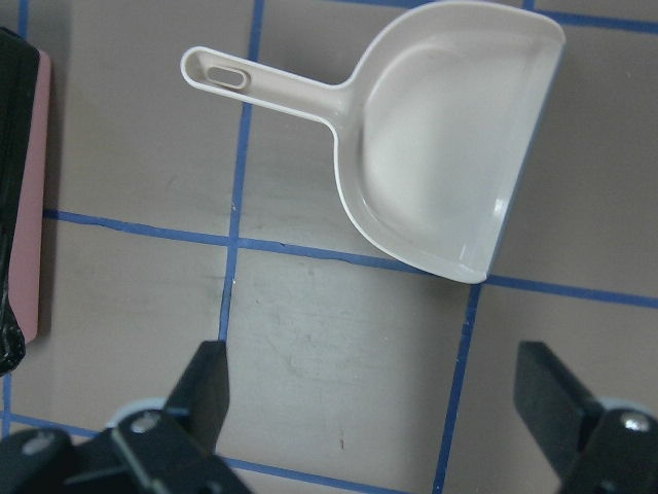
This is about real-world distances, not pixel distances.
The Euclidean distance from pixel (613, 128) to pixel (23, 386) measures 0.656 metres.
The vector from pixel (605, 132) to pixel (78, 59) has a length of 0.515 metres.
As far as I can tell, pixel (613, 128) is 0.440 metres from the camera.
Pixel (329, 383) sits 0.479 metres from the camera.
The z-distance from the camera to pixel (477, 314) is 0.465 metres.
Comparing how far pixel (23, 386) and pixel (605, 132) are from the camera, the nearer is pixel (605, 132).
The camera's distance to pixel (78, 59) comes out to 0.474 metres.
